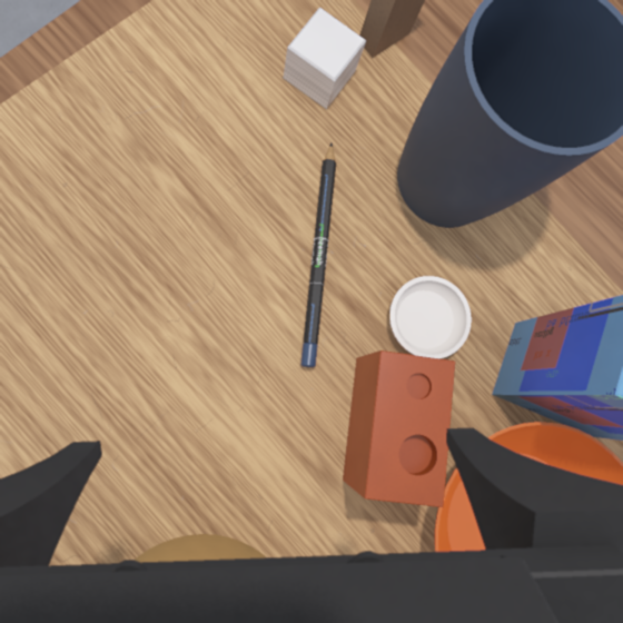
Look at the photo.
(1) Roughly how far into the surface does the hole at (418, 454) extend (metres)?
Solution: 0.008
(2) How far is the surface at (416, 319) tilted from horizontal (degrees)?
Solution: 0
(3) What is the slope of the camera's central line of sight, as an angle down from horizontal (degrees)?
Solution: 79
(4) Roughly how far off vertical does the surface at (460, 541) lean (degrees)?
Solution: 90
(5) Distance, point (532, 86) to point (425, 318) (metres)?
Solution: 0.143
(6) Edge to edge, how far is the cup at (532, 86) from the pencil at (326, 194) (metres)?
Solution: 0.039
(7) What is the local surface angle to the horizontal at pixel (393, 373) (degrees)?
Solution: 0
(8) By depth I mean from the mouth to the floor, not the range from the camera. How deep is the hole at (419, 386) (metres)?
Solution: 0.004
